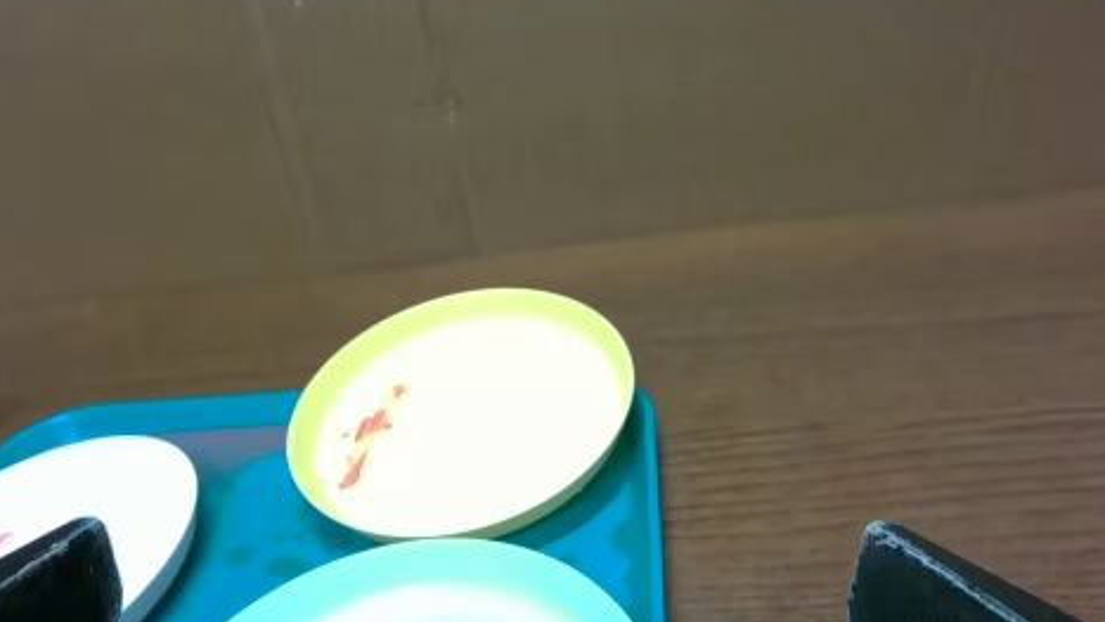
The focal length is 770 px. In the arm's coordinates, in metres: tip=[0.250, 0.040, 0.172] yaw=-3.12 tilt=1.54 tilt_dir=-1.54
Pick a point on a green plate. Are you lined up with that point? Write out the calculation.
Green plate: at (467, 407)
Where the gripper would land if lowered straight down: below the picture
Offset right in the picture ≈ -0.046 m
Offset up in the picture ≈ 0.281 m
Picture right, in the arm's axes = (cos(yaw), sin(yaw)) = (cos(-3.12), sin(-3.12)) = (-1.000, -0.022)
Picture up, in the arm's axes = (-sin(yaw), cos(yaw)) = (0.022, -1.000)
Move = offset right · picture right + offset up · picture up = -0.046 · (-1.000, -0.022) + 0.281 · (0.022, -1.000) = (0.052, -0.280) m
Goal = tip + move = (0.250, 0.040) + (0.052, -0.280) = (0.302, -0.240) m
Distance to move = √(0.052² + (-0.280)²) = 0.285 m
Lined up (within 0.02 m)? 0.285 ≥ 0.02, so no
